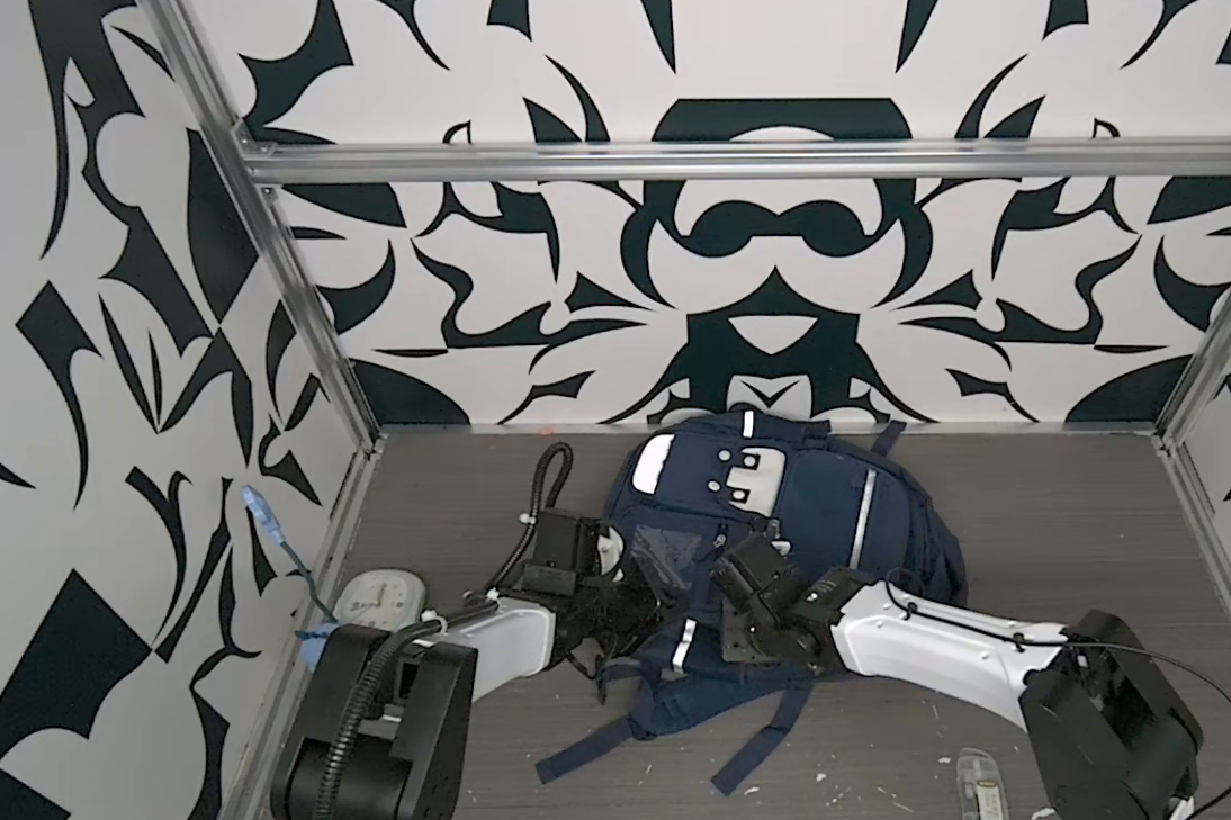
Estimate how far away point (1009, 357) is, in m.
1.21
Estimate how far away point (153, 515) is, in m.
0.84
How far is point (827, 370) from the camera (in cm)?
121.3
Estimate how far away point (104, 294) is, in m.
0.76
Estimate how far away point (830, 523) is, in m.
1.03
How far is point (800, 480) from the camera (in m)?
1.08
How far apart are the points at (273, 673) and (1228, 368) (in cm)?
131.0
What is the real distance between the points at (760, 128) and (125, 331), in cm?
66.6
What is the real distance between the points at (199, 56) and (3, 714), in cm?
65.3
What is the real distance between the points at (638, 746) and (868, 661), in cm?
35.7
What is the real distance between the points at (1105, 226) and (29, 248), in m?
1.10
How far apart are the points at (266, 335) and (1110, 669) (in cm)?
99.6
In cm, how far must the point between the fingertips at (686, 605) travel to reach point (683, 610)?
2.1
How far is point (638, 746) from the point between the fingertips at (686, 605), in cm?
16.3
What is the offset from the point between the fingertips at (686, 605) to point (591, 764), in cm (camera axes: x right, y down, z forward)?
-10.1, 16.6, -5.3
